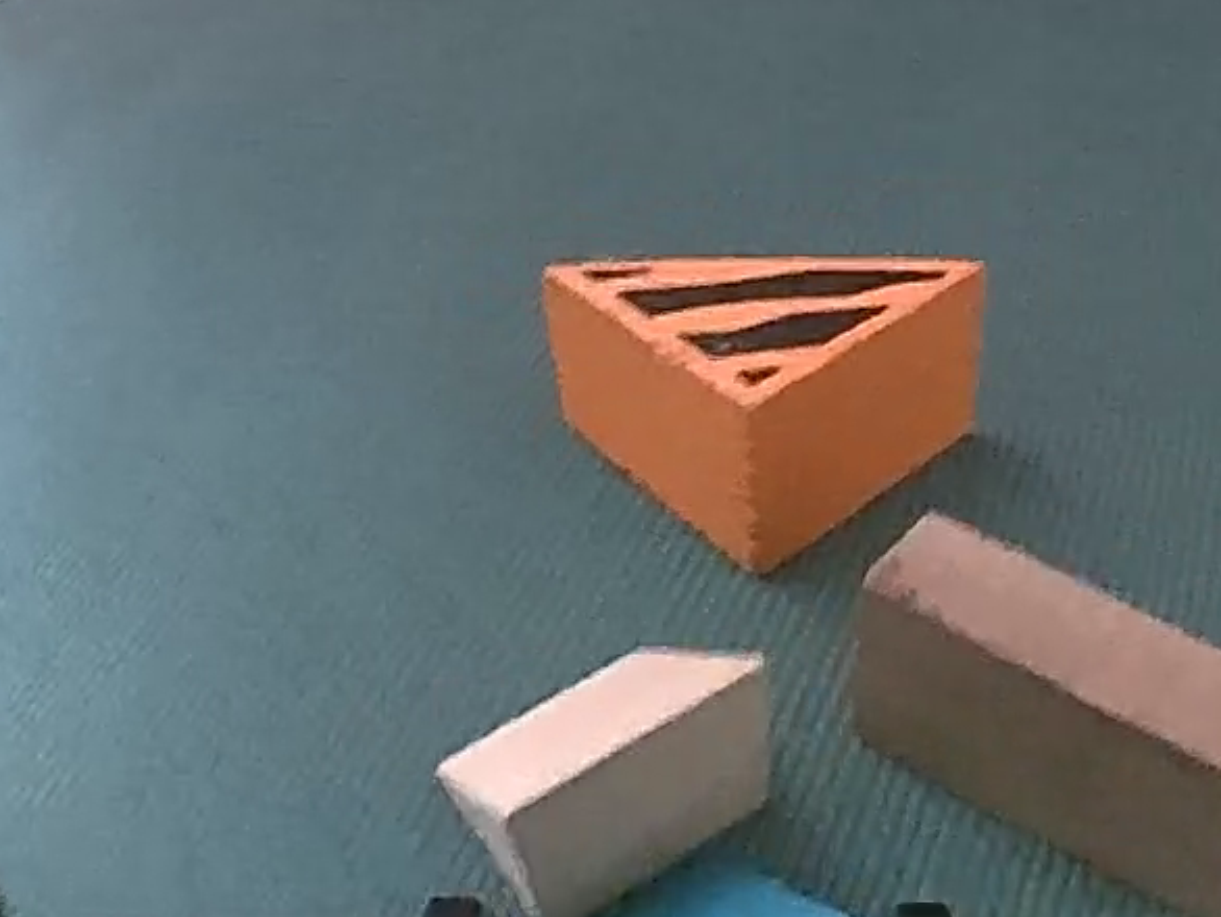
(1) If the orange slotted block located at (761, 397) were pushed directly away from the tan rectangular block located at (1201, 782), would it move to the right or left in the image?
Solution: left
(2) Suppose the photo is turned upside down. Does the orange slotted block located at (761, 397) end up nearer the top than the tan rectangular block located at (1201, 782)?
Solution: no
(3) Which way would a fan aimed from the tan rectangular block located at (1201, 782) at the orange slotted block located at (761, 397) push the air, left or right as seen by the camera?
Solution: left
